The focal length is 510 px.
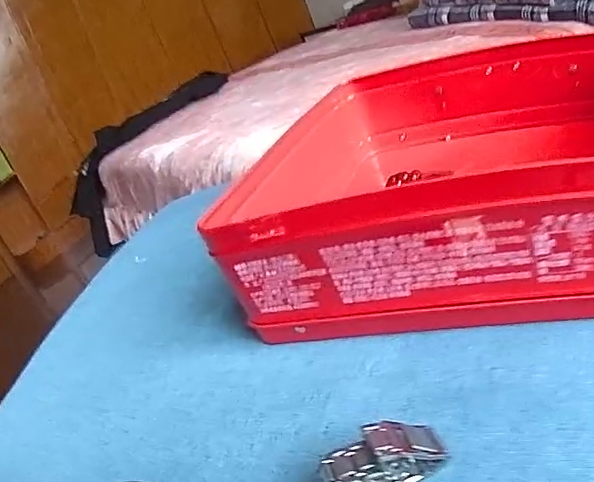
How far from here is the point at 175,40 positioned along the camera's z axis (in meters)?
3.187

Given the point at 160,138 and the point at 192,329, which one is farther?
the point at 160,138

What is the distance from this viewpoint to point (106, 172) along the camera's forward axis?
1677mm

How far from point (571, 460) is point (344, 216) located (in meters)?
0.116

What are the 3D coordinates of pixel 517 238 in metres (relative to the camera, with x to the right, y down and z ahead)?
(0.075, -0.003, 0.166)

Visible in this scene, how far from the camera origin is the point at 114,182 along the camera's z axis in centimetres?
160.6

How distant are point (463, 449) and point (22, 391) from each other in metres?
0.341

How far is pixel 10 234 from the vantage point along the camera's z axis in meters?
2.979

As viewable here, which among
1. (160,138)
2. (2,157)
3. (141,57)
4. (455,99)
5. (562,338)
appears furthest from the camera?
(141,57)

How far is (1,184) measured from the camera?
2826 mm

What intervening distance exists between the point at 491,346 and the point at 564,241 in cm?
5.1

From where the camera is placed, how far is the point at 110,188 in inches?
67.07

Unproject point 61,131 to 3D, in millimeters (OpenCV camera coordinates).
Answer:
(-1458, -740, 2893)

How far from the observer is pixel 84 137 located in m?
2.984

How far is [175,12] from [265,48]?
728mm

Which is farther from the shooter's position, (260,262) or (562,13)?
(562,13)

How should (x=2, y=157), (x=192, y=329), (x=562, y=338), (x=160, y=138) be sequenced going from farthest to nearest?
1. (x=2, y=157)
2. (x=160, y=138)
3. (x=192, y=329)
4. (x=562, y=338)

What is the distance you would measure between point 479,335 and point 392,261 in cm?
4.6

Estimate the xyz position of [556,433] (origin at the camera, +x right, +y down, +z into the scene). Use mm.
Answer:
(81, 58, 137)

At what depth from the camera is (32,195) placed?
9.391 ft

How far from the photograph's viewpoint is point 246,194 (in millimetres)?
261

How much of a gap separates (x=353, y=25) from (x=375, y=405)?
2452 millimetres
